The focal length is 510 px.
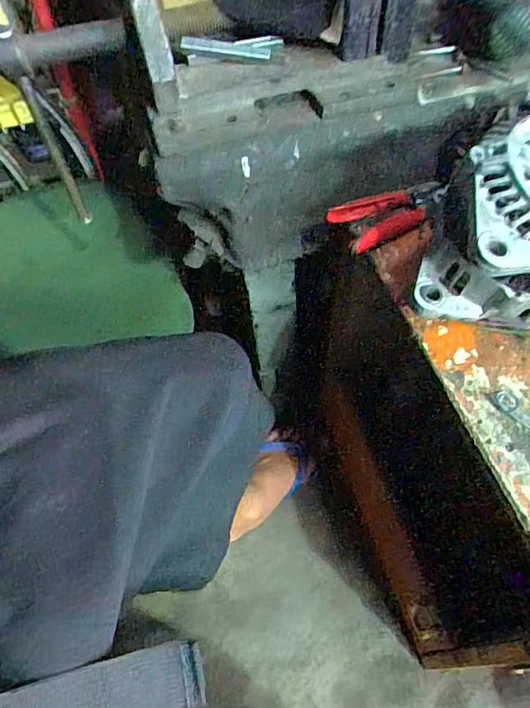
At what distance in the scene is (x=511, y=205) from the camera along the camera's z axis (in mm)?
340

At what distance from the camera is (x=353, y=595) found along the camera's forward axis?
30.62 inches

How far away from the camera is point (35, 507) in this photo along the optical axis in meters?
0.278

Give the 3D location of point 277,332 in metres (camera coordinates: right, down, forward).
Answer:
(0.017, -0.029, 0.709)

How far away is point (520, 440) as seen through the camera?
1.267 feet

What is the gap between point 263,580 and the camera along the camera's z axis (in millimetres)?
794

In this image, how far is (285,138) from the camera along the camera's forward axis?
18.94 inches

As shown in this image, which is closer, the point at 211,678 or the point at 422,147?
the point at 422,147

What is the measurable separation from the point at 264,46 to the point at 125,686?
0.506m

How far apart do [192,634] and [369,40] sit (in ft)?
2.553

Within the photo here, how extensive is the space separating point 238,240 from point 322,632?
58.2 centimetres

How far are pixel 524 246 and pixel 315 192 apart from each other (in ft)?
0.767

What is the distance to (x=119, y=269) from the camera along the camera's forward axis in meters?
0.725

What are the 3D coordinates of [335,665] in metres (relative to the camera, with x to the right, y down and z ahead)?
(0.102, 0.447, 0.733)

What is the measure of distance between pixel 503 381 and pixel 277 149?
0.290 meters

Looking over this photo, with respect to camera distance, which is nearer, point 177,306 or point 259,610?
point 177,306

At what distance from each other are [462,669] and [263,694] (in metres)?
0.281

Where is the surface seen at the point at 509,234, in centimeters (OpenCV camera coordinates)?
(16.1, -7.9, 33.7)

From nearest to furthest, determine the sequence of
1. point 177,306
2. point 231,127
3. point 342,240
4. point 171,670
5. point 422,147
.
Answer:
1. point 171,670
2. point 231,127
3. point 422,147
4. point 342,240
5. point 177,306

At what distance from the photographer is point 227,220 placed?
0.520 meters

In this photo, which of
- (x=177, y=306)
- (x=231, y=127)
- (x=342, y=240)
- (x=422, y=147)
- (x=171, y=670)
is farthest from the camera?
(x=177, y=306)

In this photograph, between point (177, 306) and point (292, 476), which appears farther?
point (292, 476)

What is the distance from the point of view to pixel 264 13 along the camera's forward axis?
1.516 feet
